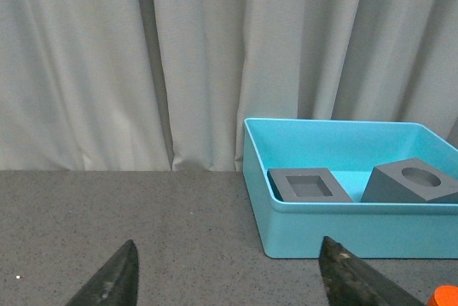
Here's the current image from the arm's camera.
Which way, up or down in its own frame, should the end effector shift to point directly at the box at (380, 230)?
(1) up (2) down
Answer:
2
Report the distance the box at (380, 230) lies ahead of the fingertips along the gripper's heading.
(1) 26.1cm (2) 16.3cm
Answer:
1
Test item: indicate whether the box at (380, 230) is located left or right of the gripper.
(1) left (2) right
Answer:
2
